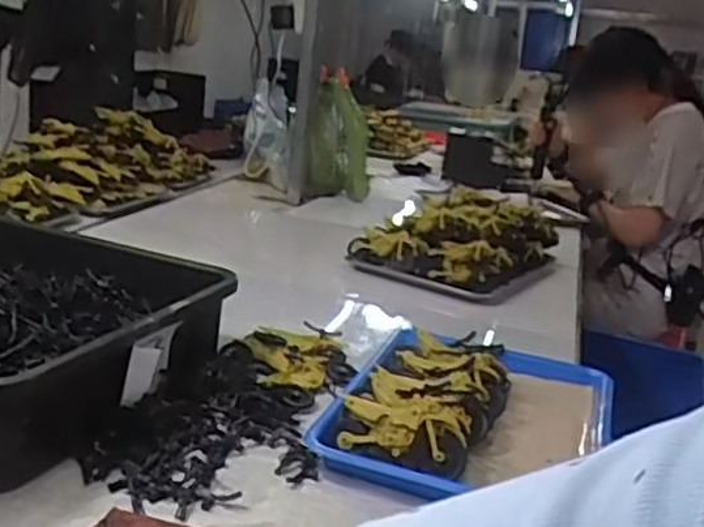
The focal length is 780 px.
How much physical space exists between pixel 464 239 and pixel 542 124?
0.957 metres

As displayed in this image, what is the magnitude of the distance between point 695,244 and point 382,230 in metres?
1.084

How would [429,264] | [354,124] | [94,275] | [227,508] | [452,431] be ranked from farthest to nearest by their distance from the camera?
[354,124] → [429,264] → [94,275] → [452,431] → [227,508]

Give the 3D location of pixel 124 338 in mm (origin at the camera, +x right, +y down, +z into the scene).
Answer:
(-190, 63, 646)

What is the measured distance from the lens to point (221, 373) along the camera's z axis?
0.758m

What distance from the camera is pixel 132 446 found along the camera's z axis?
0.637m

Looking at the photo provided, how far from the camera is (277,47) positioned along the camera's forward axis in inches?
71.24

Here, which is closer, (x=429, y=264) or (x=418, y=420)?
(x=418, y=420)

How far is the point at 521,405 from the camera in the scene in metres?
0.832

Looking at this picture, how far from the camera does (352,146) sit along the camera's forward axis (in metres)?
1.805

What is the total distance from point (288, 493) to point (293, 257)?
74.0 centimetres

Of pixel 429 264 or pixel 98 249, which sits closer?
pixel 98 249

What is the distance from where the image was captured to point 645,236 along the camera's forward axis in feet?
6.351

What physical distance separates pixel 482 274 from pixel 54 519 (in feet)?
2.525

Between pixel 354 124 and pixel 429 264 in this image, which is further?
pixel 354 124

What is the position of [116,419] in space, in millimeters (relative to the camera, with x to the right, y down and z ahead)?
(-202, 134, 662)

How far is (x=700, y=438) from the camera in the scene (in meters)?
0.234

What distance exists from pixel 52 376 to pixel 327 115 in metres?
1.314

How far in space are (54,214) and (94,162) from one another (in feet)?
0.696

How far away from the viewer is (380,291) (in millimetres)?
1215

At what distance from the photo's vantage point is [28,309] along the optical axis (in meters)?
0.766

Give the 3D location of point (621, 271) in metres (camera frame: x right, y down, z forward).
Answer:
(0.675, 0.021, 1.973)

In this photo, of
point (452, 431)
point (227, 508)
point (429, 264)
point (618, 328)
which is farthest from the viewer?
point (618, 328)
